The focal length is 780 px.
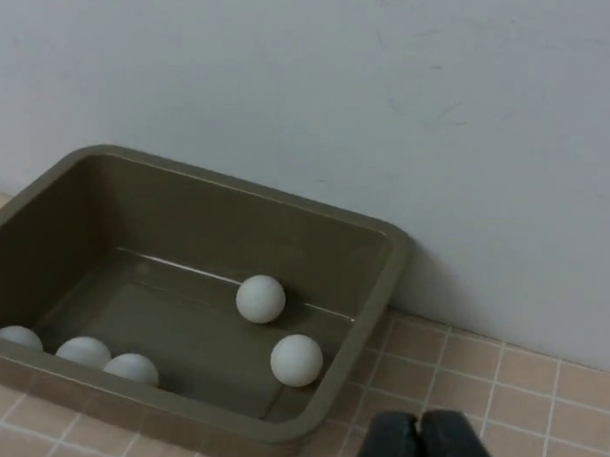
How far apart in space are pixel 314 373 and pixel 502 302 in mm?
163

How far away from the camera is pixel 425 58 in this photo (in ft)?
1.645

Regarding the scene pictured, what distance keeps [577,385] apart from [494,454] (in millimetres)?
99

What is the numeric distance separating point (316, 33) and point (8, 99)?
321 mm

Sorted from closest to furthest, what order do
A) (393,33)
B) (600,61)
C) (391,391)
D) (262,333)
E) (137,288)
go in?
(600,61)
(393,33)
(391,391)
(262,333)
(137,288)

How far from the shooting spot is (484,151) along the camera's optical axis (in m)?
0.527

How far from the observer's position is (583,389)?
58.9 centimetres

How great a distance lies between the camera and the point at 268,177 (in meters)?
0.635

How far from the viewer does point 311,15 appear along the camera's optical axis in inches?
20.43

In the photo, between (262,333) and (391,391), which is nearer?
(391,391)

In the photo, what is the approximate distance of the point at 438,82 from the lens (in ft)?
1.668

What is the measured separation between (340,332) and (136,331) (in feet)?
0.550

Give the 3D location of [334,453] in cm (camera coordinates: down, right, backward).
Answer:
(15.9, 2.0, -54.9)

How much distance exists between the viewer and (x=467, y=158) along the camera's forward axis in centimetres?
53.8

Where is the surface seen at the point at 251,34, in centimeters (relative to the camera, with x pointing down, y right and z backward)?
(-13.3, -3.5, -55.2)

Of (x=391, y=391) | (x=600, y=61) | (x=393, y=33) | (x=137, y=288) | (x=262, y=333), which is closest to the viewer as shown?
(x=600, y=61)

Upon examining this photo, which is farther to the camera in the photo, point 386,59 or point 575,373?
point 575,373

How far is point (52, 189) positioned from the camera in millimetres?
640

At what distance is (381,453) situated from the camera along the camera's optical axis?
0.098 meters

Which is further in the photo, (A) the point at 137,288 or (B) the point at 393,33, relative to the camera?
(A) the point at 137,288

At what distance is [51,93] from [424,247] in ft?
1.097

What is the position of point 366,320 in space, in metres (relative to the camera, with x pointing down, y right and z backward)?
(0.062, 0.041, -0.522)

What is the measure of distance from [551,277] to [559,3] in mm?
218
